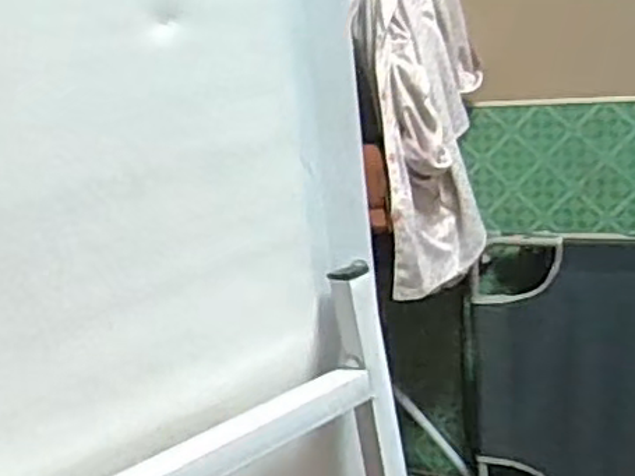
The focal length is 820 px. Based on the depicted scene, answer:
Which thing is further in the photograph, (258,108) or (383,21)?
(383,21)

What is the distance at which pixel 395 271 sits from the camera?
1491mm

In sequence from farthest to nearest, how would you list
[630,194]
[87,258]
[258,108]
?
[630,194]
[258,108]
[87,258]

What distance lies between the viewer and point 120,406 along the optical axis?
1.412 feet

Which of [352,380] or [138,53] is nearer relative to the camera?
[138,53]

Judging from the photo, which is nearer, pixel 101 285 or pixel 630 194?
pixel 101 285

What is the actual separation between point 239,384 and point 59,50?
21.7cm

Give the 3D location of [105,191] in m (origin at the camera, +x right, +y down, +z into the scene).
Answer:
(-0.109, -0.024, 0.412)

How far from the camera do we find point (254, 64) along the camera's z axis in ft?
1.534

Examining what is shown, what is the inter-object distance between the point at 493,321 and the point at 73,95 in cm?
135.7

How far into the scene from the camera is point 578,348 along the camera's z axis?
63.54 inches

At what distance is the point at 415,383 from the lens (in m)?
1.766

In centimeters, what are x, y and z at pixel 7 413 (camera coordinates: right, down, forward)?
(-14.9, 8.4, 39.2)

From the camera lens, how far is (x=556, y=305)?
1.606m

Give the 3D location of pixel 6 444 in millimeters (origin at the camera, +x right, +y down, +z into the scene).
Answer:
(-150, 98, 393)

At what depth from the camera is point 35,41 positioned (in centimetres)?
37.5

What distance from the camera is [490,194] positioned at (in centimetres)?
170.4

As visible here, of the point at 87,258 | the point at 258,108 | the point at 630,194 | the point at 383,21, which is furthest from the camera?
the point at 630,194

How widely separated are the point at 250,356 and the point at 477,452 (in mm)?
1322

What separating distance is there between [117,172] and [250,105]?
0.308 ft

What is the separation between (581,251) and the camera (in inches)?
61.43

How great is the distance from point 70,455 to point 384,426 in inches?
7.80

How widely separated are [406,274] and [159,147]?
1.090 metres
